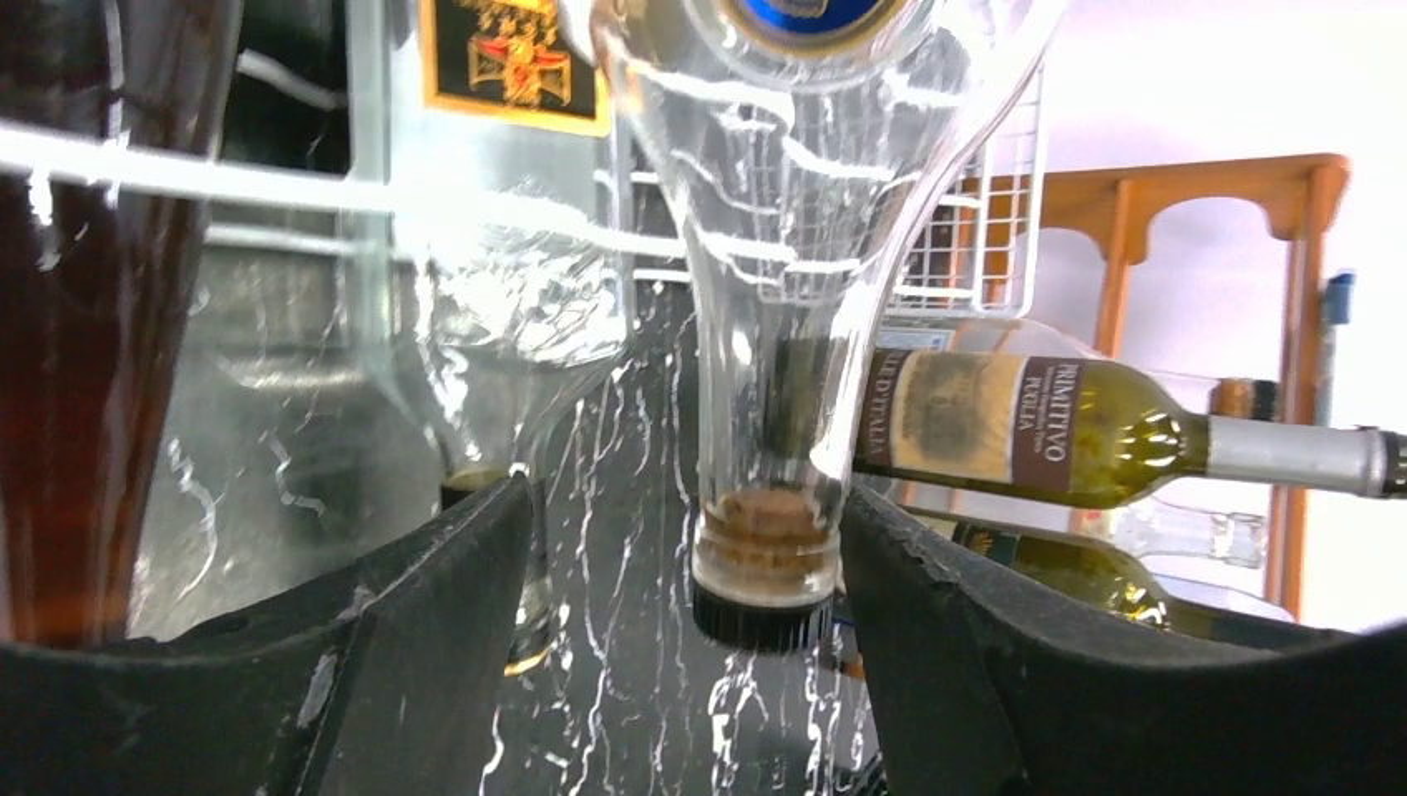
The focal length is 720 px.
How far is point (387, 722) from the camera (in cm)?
8.1
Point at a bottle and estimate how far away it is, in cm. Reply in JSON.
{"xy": [481, 103], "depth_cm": 16.0}
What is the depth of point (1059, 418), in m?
0.331
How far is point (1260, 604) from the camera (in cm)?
39.2
